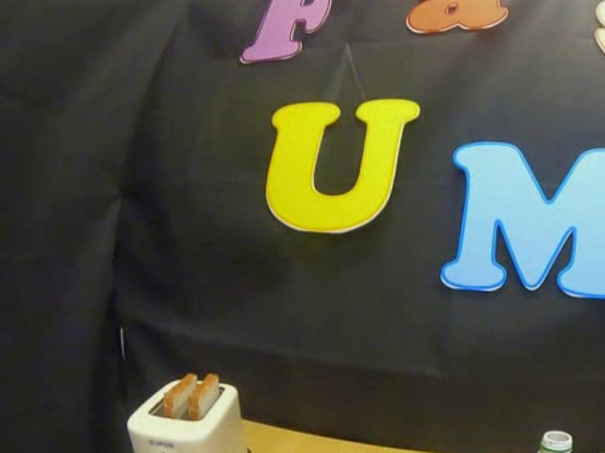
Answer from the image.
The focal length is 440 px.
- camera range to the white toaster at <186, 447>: 46.2 cm
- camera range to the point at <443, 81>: 76.2 cm
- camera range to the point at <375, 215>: 76.1 cm
